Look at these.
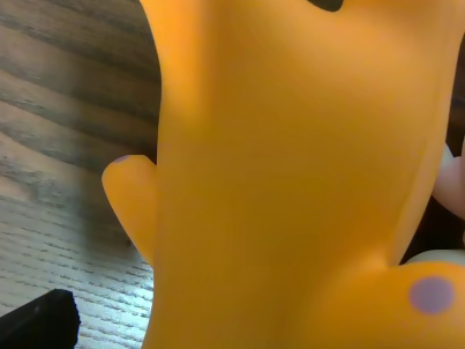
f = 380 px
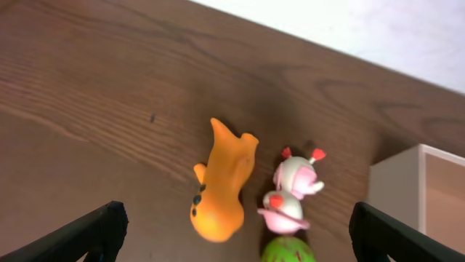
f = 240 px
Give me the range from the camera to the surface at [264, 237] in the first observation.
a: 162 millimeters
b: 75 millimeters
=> b
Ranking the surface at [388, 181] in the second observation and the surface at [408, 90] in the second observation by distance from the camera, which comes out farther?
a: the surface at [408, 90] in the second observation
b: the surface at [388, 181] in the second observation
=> a
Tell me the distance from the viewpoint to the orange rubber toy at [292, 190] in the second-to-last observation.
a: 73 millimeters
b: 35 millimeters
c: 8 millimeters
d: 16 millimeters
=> a
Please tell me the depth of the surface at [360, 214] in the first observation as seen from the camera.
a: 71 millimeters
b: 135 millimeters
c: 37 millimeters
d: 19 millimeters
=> a
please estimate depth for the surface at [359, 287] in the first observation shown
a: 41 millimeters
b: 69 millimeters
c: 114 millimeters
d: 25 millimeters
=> b
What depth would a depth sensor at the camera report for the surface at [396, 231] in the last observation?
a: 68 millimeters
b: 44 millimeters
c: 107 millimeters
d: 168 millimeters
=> a
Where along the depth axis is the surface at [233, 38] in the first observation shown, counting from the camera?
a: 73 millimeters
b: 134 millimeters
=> a
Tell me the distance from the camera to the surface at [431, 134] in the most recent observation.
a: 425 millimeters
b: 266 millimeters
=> a
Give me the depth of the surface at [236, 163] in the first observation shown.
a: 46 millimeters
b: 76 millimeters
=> b
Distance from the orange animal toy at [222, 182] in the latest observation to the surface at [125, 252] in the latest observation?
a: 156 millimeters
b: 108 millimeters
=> a
